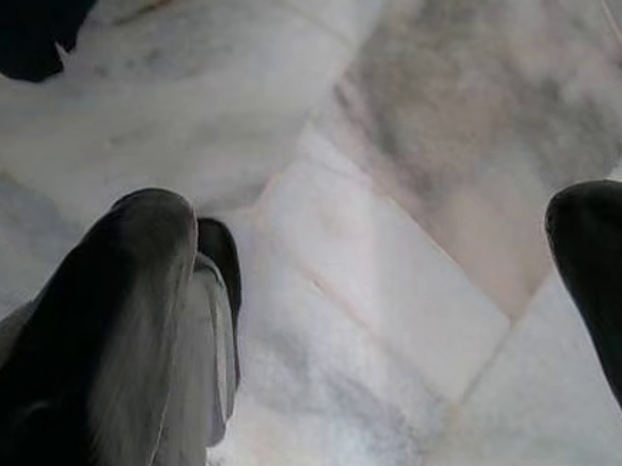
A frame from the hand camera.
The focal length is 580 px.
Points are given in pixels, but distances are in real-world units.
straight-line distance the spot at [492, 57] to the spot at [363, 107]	0.152m
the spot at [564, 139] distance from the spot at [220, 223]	0.383m
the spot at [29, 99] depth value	0.580m
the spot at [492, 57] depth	0.632m
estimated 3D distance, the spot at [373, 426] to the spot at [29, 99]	0.497m
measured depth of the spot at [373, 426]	0.629m
